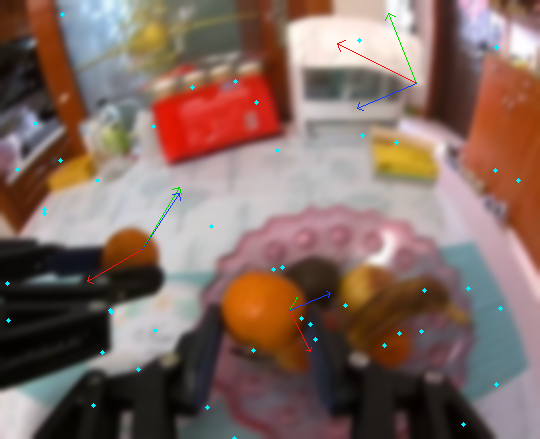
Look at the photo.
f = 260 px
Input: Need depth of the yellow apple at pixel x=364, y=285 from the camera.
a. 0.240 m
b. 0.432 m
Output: a.
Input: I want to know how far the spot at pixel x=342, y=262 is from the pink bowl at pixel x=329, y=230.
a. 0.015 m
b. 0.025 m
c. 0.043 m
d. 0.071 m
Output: c.
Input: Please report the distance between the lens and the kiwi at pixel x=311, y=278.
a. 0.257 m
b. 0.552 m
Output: a.
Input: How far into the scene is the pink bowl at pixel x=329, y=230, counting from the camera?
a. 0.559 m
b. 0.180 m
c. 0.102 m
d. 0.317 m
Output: d.
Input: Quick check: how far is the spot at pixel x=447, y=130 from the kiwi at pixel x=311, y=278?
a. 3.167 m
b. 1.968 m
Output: a.
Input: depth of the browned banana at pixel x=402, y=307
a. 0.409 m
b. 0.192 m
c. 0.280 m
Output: b.
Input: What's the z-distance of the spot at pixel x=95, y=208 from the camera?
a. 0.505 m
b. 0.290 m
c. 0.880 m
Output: a.
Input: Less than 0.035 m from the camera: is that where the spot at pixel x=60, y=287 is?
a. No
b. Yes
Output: a.
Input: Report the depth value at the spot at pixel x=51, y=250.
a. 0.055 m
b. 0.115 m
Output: b.
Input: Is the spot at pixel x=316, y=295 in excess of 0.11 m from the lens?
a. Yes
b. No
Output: a.
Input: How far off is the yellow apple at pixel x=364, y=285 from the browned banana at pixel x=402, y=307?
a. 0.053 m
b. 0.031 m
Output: a.
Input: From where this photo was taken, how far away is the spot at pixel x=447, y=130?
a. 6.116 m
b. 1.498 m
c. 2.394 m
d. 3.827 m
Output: c.
